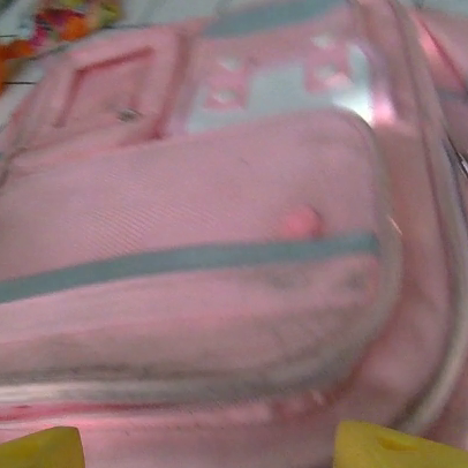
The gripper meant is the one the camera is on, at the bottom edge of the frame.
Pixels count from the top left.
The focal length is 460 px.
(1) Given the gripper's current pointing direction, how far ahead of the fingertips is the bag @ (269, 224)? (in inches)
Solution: Around 4.2in
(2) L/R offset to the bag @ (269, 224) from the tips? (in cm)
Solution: Right by 2.7cm
